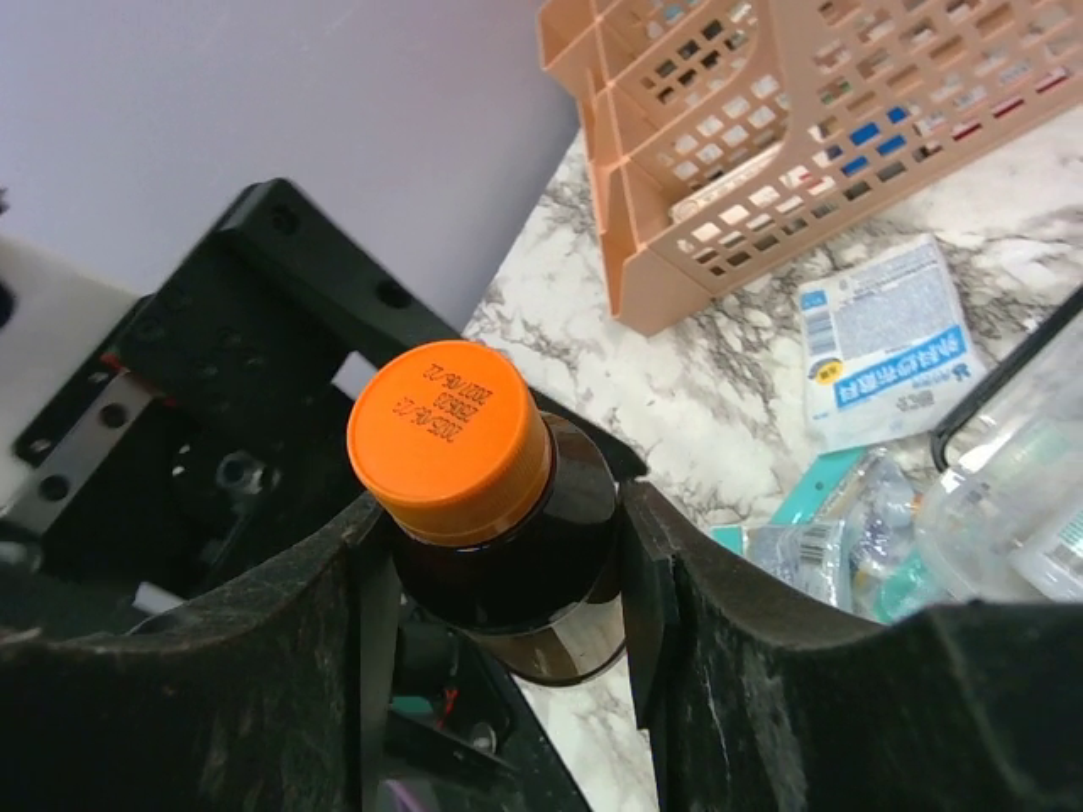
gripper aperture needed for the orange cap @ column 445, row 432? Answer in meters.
About 0.026 m across.
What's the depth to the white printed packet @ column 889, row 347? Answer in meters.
The camera is 0.373 m from the white printed packet @ column 889, row 347.
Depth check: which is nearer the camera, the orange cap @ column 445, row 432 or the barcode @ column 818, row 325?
The orange cap.
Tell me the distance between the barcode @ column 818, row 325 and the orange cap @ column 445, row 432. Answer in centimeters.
Approximately 36.2 cm.
